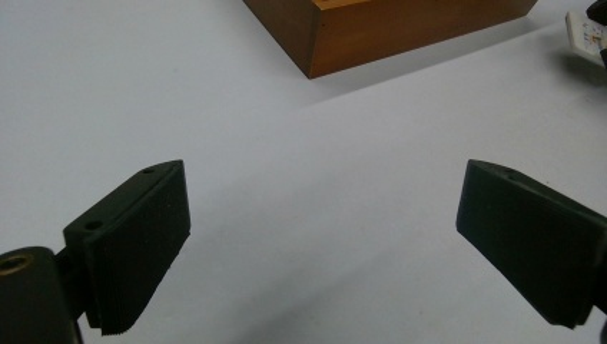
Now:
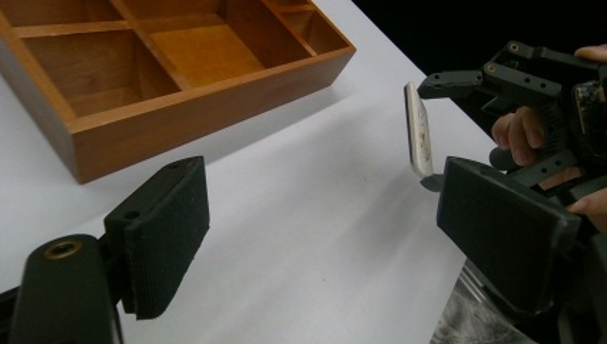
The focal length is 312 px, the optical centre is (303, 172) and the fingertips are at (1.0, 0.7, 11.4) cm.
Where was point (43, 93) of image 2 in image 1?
out of view
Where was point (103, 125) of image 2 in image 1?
[342, 6]
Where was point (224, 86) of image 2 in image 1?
out of view
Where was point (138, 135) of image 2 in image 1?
[360, 30]
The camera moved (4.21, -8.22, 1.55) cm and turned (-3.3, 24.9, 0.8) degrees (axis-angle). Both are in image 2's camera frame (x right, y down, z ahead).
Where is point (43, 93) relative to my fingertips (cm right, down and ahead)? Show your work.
Same point in image 1: out of view, so can't triangulate
Estimated depth: about 14.3 cm
Right of the camera: about -12.1 cm
Down from the camera: about -3.6 cm
Offset = (right, down, depth) - fingertips = (-12.1, -3.6, 14.3) - (1.0, 0.7, 11.4) = (-13.1, -4.3, 2.9) cm
Between the fingers? no
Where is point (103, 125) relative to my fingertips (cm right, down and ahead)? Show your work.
Same point in image 1: (342, 6)
Lens distortion: small
Without the rotation = (342, 6) rotated by (3.3, -24.9, -0.8) degrees = (199, -26)
Parallax in y = -26 - 125 = -151 px
Pixels from centre = -26 - 172 = -198 px
Depth = (focal length * move down - pixels from centre * move ahead) / parallax = (312 * (-8.22) - (-198) * 1.55) / (-151) = (-2564.64 - (-306.9)) / (-151) = -2257.74 / (-151) = 15.0 cm
Right of the camera = (x - centre x) * depth / focal length = (103 - 303) * 15.0 / 312 = -9.6 cm
Down from the camera = (y - centre y) * depth / focal length = (125 - 172) * 15.0 / 312 = -2.3 cm
Offset = (right, down, depth) - fingertips = (-9.6, -2.3, 15.0) - (1.0, 0.7, 11.4) = (-10.6, -3.0, 3.6) cm
Between the fingers? no
